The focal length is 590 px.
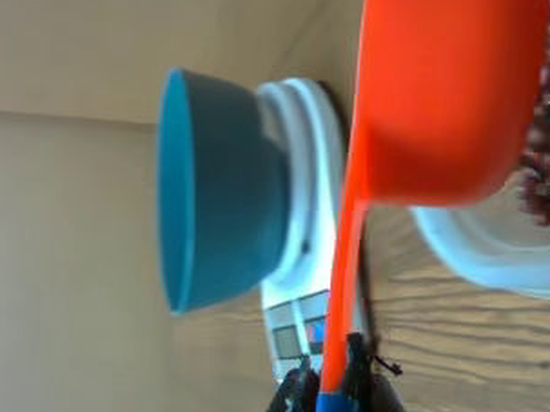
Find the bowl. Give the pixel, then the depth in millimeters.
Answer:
[216,189], 343 millimeters

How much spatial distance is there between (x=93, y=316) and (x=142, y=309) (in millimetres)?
86

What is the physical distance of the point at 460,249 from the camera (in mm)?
148

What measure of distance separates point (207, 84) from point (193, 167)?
66mm

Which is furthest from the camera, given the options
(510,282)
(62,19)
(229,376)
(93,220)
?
(93,220)

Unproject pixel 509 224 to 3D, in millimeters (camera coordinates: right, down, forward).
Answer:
(64, 5, 155)

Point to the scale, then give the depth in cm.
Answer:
(309, 173), 37.1 cm

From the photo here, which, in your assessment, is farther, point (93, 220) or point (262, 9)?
point (93, 220)

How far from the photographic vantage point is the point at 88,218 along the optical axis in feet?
3.753

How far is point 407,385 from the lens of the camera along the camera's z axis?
0.316 metres

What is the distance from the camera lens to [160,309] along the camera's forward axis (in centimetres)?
117.9

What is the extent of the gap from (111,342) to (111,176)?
30.7cm

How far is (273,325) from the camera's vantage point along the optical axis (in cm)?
47.4

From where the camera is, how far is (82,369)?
1134mm

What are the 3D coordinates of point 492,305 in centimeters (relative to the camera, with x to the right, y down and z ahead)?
(9.4, 4.3, 24.6)

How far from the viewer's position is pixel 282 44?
523mm

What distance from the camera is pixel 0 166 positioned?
1.102m

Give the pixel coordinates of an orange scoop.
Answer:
(449, 44)

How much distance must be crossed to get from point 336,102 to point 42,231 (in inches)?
33.69

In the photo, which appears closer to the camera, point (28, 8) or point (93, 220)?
point (28, 8)
